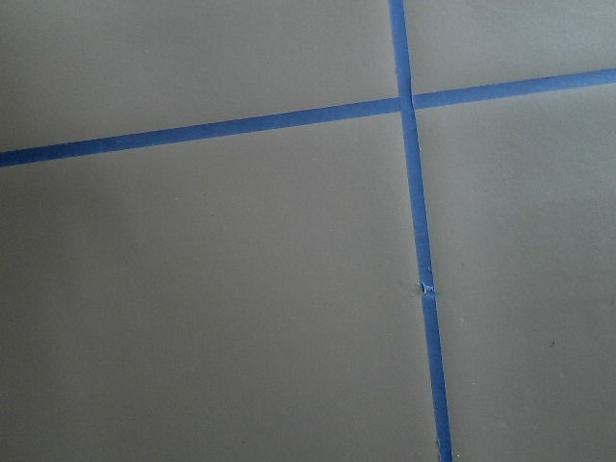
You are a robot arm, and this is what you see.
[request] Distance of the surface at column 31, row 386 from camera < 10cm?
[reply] no
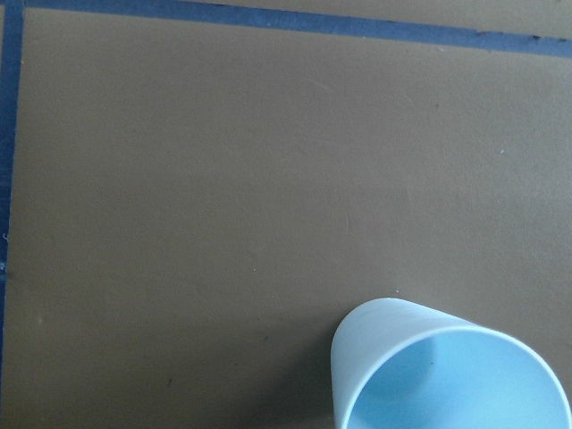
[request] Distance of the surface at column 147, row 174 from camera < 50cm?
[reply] yes
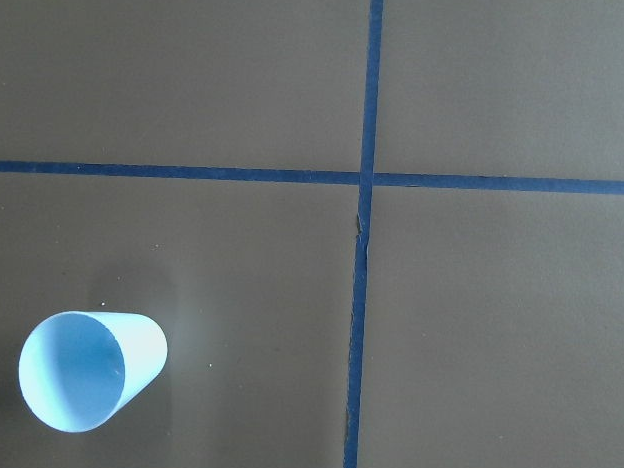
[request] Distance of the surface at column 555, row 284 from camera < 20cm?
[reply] no
